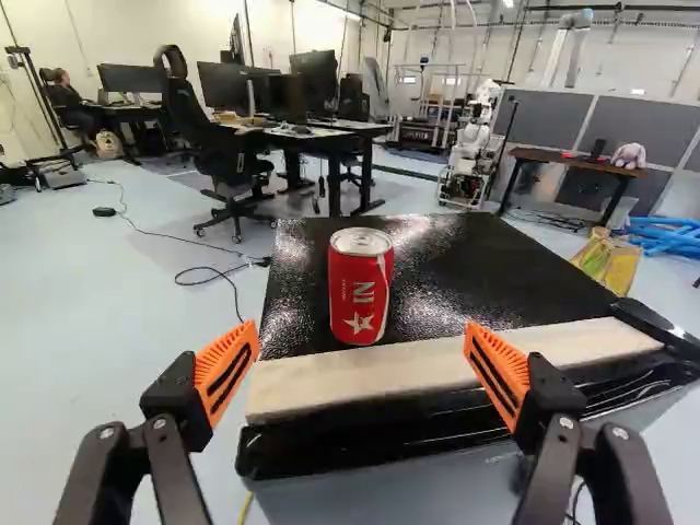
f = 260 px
How far is point [643, 23] beyond the red can at pixel [361, 288] as seen from the camera? Roughly is fine.
My estimate is 15 feet.
How far is point [575, 245] beyond the small fridge at pixel [458, 275] as seen from the camera? Roughly is fine.
My estimate is 6 feet.
How far is point [598, 193] beyond point [220, 334] as seen from the camera? Roughly is fine.
My estimate is 4 feet.
How distant is point [610, 317] from the red can at pixel [361, 288]? Roughly is fine.
Approximately 1 foot.
